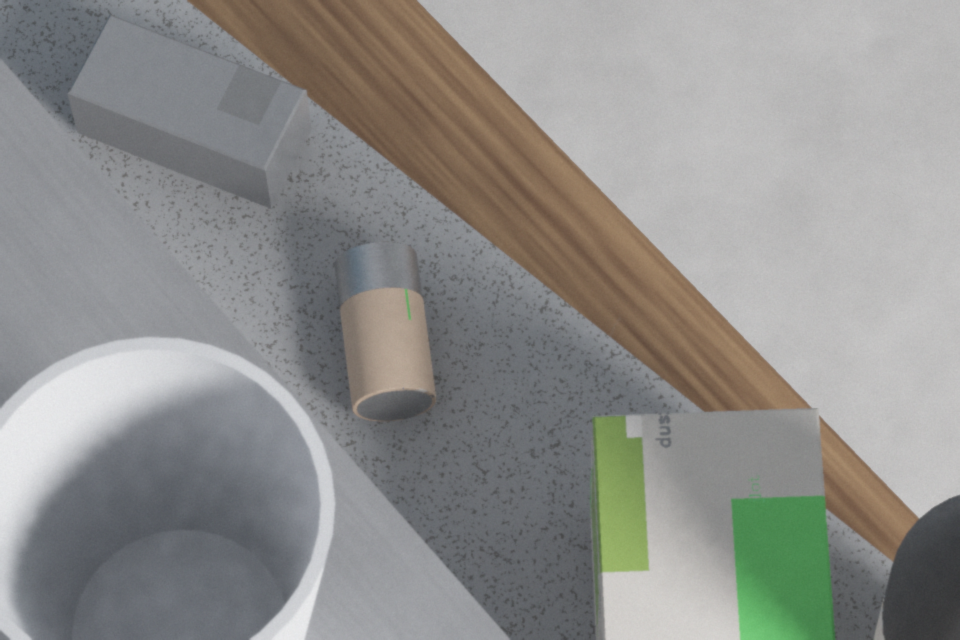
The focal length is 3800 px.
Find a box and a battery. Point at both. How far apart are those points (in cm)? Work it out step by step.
Box: pixel (190, 111), depth: about 119.1 cm
Battery: pixel (385, 331), depth: about 116.4 cm
Gap in the image plane: about 9.3 cm
Depth gap = 119.1 - 116.4 = 2.7 cm
Total distance = sqrt(gap in the image plane^2 + depth gap^2) = sqrt(9.3^2 + 2.7^2) = 9.7 cm
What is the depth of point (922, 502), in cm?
185.9
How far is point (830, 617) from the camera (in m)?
1.070
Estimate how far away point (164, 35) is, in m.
1.203
